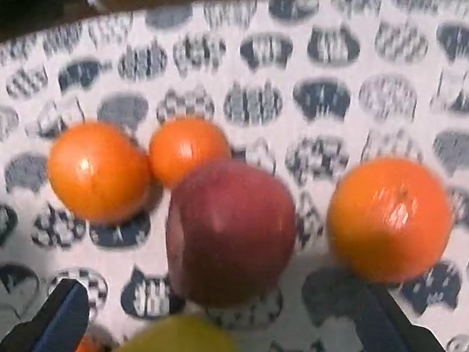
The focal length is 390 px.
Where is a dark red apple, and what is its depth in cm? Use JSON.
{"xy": [230, 217], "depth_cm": 16.4}
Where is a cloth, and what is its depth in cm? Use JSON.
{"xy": [307, 78], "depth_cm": 26.4}
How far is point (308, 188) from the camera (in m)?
0.23
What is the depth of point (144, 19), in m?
0.29
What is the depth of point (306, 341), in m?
0.19
